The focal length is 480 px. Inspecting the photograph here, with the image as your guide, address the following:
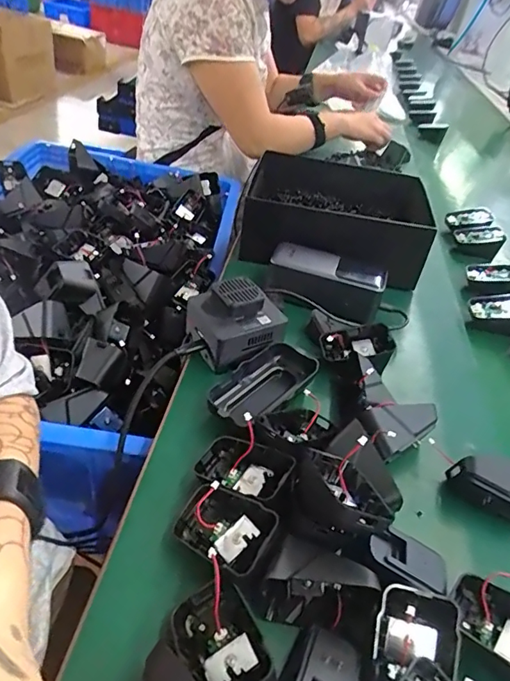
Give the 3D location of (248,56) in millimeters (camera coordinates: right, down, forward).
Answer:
(-11, -493, 826)

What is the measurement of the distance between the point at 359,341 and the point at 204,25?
64.5 centimetres

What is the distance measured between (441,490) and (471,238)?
1.642 ft

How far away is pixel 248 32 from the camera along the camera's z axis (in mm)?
823

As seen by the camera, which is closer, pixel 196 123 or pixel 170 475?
pixel 170 475

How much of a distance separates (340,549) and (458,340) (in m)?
0.37

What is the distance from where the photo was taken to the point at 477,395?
557 mm

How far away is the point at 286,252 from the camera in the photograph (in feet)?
1.78

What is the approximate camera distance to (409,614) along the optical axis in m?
0.27

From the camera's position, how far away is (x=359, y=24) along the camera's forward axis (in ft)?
7.05

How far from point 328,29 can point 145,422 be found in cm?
246.9

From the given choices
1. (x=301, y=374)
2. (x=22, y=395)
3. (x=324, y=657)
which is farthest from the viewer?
(x=301, y=374)

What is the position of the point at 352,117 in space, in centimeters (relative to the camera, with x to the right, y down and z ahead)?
(20.9, -47.9, 102.0)

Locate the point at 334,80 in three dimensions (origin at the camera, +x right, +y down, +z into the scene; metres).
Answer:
(0.206, -0.671, 1.229)

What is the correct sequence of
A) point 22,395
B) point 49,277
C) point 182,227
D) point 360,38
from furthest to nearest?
point 360,38 → point 182,227 → point 49,277 → point 22,395

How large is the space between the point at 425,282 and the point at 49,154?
27.78 inches

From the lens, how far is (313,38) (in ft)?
7.93

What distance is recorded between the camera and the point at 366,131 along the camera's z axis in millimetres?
1018

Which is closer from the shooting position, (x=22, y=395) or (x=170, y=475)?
(x=22, y=395)

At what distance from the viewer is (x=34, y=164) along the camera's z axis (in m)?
0.87

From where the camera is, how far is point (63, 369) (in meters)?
0.48

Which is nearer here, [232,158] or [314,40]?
[232,158]

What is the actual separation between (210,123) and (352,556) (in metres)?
0.90
